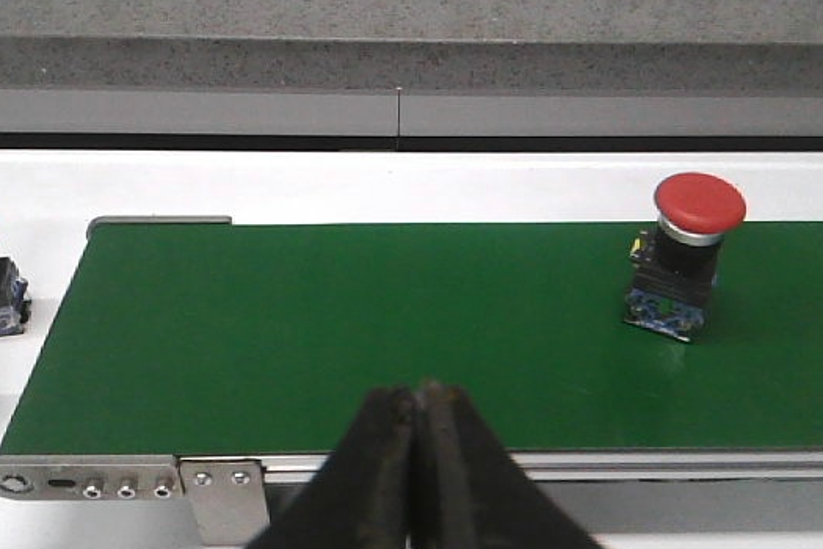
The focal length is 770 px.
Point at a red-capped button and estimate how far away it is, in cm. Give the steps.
Pixel: (701, 203)
Edge pixels: (656, 203), (745, 203)
Apparent size = 745 - 656 = 89 px
Real size ≈ 4.0 cm
Distance from the camera = focal length × real size / apparent size = 770 × 4.0 / 89 = 34.6 cm
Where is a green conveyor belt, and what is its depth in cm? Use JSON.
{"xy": [203, 339], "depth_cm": 35.4}
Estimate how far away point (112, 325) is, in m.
0.358
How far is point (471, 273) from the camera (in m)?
0.390
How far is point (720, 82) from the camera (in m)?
0.579
